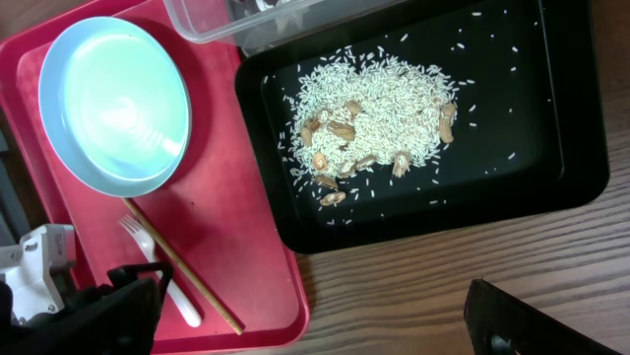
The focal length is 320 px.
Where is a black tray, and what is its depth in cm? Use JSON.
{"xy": [552, 178], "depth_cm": 28.0}
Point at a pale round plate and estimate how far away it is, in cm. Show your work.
Position in the image: (114, 104)
Endpoints: (73, 24), (155, 188)
Size in pixels = √((155 − 73)² + (188 − 24)²) = 183 px
Real size ≈ 18.5 cm
Depth = focal length × real size ÷ size in pixels = 320 × 18.5 ÷ 183 = 32.3 cm
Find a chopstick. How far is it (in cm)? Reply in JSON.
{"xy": [134, 210], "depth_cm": 37.4}
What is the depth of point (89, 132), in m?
0.364
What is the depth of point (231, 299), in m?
0.376
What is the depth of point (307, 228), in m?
0.335
